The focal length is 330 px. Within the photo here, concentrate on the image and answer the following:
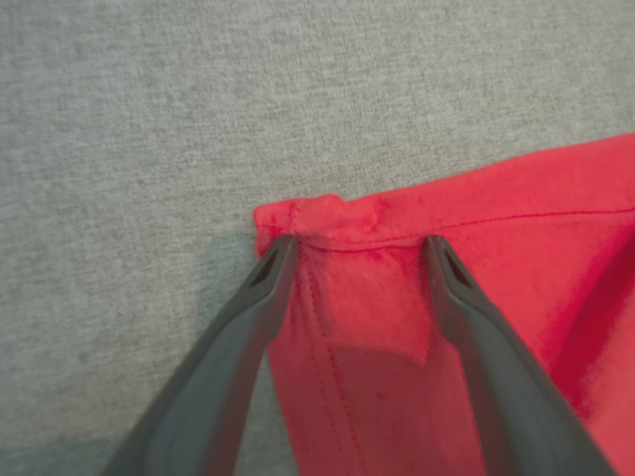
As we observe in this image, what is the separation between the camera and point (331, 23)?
0.101 metres

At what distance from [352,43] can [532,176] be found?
0.075m

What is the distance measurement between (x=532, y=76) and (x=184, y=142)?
4.72 inches

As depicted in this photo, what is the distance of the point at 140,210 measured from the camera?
3.70 inches

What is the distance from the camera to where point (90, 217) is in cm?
9.3

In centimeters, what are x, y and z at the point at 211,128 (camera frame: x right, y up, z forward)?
(-3.1, 3.2, 9.7)

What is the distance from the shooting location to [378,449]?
93 millimetres

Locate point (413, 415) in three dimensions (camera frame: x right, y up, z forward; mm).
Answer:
(29, -53, 94)

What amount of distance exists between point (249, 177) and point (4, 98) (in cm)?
7.2

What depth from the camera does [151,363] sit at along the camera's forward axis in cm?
9.2

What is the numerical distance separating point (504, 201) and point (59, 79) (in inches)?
5.50

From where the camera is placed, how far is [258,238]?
95 mm

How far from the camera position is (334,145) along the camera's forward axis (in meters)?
0.099

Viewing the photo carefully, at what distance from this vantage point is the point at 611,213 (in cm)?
10.3

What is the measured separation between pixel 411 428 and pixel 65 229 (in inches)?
4.42

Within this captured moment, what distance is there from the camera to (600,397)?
0.302 ft

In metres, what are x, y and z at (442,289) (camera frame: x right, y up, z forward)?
(0.033, -0.013, 0.082)

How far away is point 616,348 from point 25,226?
180mm
